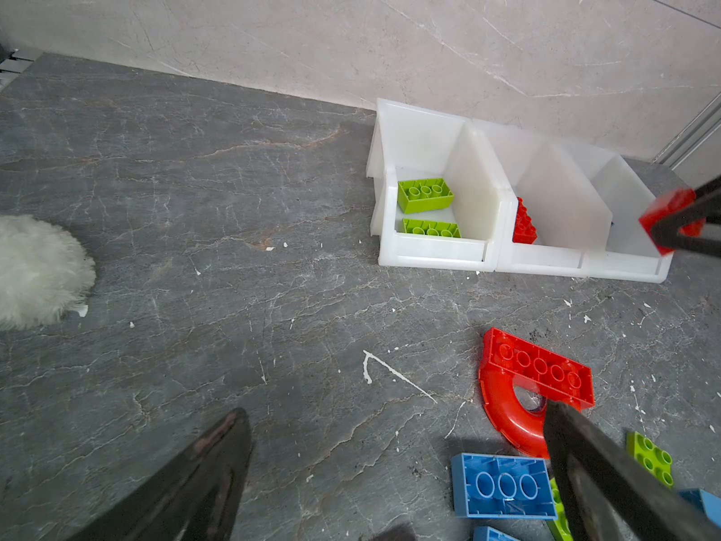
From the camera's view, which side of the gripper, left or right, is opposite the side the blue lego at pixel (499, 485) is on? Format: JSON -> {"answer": "left"}
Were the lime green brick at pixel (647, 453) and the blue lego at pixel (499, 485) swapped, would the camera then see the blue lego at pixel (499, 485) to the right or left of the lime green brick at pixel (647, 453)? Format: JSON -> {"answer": "right"}
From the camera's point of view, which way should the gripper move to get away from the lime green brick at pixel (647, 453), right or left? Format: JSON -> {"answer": "left"}
